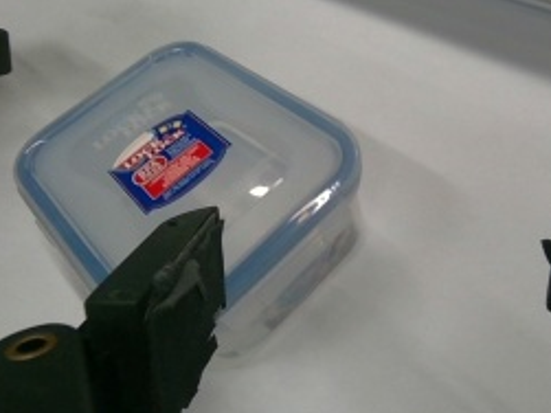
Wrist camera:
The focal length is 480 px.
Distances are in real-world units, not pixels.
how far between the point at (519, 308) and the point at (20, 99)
316 millimeters

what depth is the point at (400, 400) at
155 millimeters

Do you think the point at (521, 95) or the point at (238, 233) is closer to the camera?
the point at (238, 233)

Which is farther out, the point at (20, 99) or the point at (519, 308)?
the point at (20, 99)

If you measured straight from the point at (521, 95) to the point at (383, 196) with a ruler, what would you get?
83 millimeters

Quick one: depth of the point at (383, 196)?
204 millimeters

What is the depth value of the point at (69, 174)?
192 millimeters

